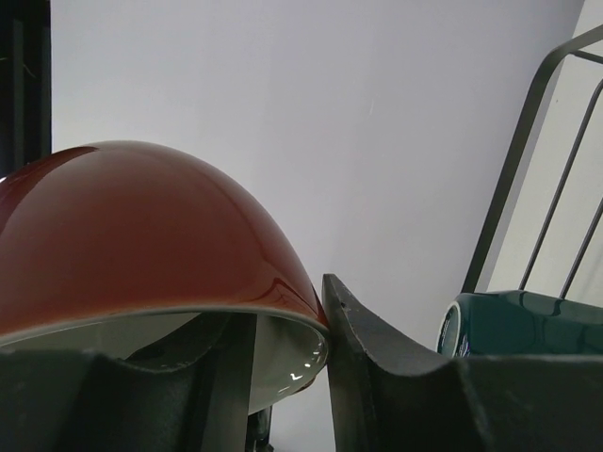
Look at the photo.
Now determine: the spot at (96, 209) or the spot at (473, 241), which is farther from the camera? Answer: the spot at (473, 241)
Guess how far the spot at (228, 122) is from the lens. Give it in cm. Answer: 70.9cm
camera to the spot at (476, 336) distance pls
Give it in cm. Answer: 19.3cm
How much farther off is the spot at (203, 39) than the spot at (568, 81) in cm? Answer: 22.4cm
